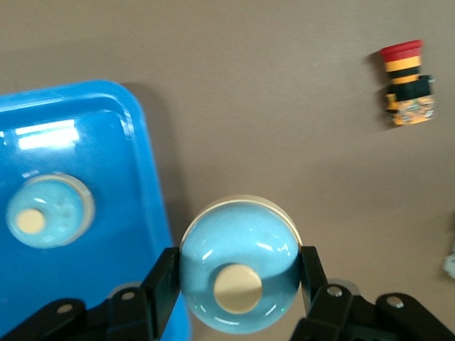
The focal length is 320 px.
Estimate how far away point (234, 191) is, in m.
0.315
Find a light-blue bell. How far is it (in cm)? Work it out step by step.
Location: (239, 266)
Opposite edges: (180, 262), (299, 267)
Span in the image = √((299 − 180)² + (267 − 262)²) = 119 px
Actual span ≈ 5.4 cm
Distance = focal length × actual span / span in the image = 320 × 5.4 / 119 = 14.5 cm
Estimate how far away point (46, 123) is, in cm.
28.8
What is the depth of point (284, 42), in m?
0.310
